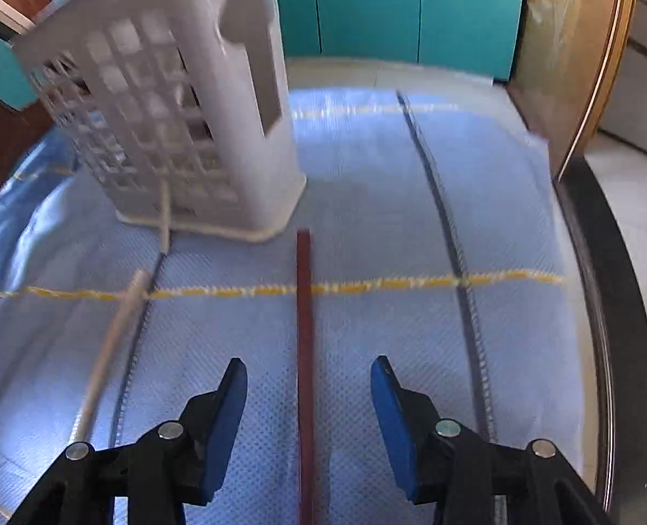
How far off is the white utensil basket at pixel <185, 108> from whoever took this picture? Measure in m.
approximately 0.126 meters
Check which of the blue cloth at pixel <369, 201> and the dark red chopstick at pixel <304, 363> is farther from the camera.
the blue cloth
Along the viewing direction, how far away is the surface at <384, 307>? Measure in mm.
approximately 154 millimeters
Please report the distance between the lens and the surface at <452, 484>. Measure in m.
approximately 0.056 meters
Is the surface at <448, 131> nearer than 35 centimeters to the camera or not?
yes
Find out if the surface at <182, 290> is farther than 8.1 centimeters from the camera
yes
